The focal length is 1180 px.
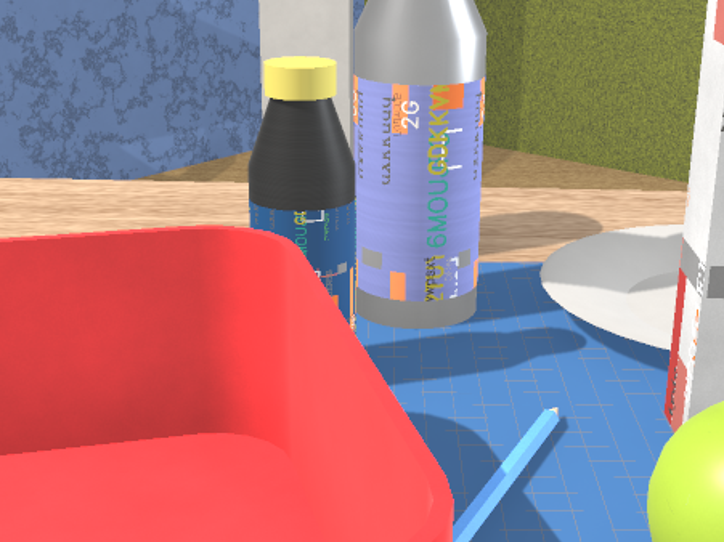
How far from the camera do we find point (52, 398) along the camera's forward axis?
45.8cm

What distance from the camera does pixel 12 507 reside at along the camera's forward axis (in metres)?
0.423

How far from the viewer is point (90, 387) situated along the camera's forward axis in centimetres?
46.0

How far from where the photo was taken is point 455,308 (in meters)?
0.597

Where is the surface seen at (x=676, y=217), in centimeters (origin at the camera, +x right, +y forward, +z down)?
(20.9, 78.4, -3.6)

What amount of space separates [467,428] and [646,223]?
329 mm

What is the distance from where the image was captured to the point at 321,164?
488 millimetres

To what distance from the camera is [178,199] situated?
820 millimetres

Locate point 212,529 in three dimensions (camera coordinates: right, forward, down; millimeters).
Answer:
(-52, 408, 90)

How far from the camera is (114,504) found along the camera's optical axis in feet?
1.394

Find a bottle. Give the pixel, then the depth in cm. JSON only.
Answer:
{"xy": [418, 127], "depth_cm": 56.0}

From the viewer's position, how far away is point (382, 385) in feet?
1.035

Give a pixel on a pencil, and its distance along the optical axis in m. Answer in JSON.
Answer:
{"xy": [501, 481], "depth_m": 0.430}
